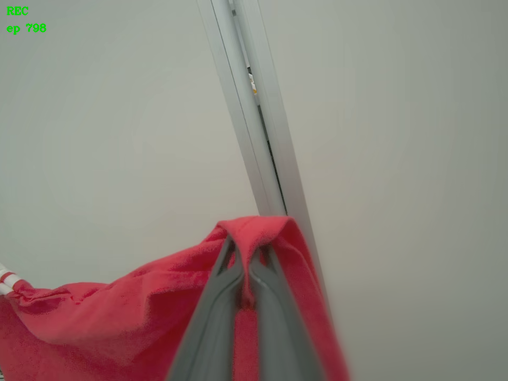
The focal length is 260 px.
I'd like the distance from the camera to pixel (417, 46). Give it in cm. 28.3
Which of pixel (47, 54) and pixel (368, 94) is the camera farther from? pixel (47, 54)
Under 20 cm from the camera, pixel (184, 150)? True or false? False.
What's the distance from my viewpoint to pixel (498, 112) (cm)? 26.8
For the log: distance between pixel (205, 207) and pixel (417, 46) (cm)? 34.1
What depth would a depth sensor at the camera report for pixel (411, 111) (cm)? 29.8
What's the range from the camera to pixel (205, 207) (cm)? 42.9
